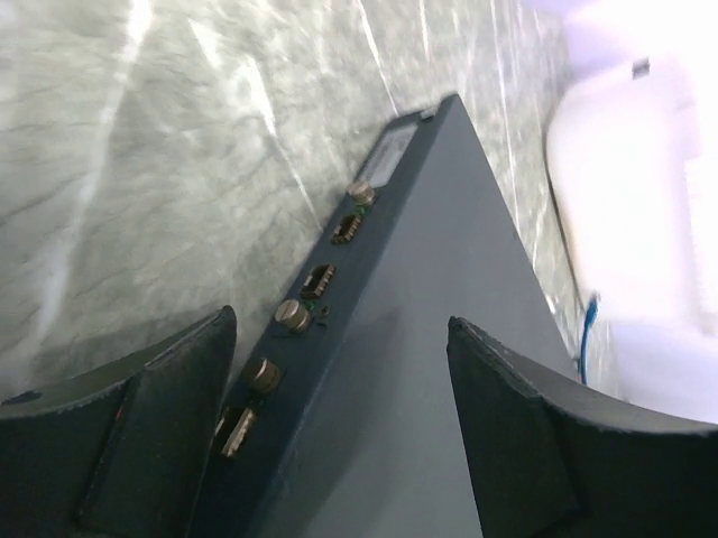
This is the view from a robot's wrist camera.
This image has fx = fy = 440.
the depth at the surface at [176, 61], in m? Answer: I'd say 0.152 m.
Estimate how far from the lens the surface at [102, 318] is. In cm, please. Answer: Somewhere near 12.8 cm.
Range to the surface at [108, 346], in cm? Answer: Roughly 12.8 cm from the viewpoint.
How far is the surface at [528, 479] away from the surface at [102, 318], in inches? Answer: roughly 4.7 in
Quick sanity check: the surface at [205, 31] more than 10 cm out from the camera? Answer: Yes.
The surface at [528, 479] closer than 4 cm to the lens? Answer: No.
